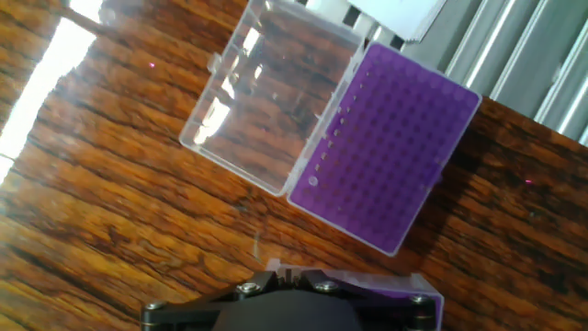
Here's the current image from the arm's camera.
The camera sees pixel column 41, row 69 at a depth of 31.9 cm.
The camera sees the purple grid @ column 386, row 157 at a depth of 27.5 cm.
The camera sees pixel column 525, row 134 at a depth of 31.8 cm.
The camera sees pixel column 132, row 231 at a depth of 32.4 cm.
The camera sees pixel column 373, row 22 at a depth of 31.7 cm.
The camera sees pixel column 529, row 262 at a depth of 32.2 cm.
